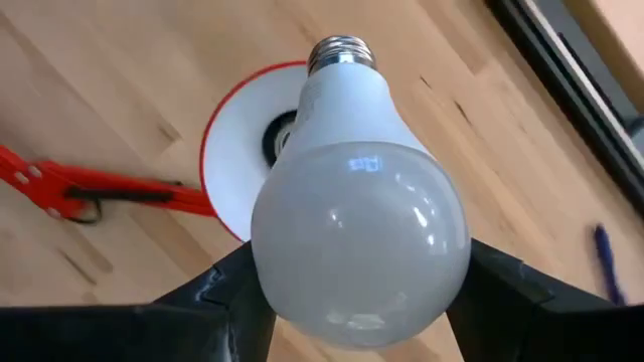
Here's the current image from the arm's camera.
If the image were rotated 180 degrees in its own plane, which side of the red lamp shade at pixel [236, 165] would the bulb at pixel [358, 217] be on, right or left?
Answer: left
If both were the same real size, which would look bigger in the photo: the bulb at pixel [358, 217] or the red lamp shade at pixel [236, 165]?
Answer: the bulb
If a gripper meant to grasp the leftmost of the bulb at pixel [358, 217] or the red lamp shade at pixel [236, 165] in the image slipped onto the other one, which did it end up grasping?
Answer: the bulb
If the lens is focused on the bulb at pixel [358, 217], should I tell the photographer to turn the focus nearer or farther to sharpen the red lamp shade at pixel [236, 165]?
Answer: farther
